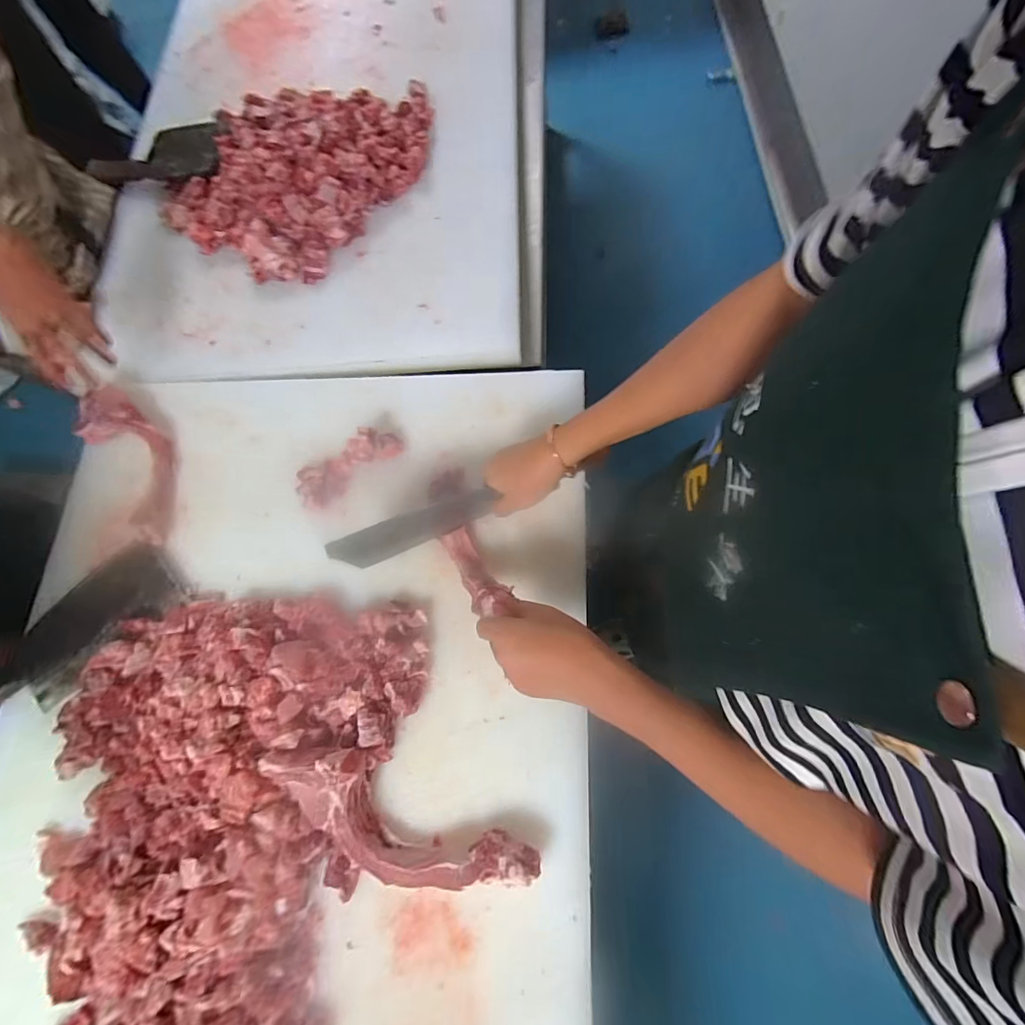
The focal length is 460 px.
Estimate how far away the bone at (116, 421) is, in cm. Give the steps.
Endpoints: (89, 387), (165, 544)
Actual size ≈ 26.3 cm
Size in the image = √((165 - 89)² + (544 - 387)²) = 174 px
Depth = focal length × actual size / size in the image = 460 × 26.3 / 174 = 69.5 cm
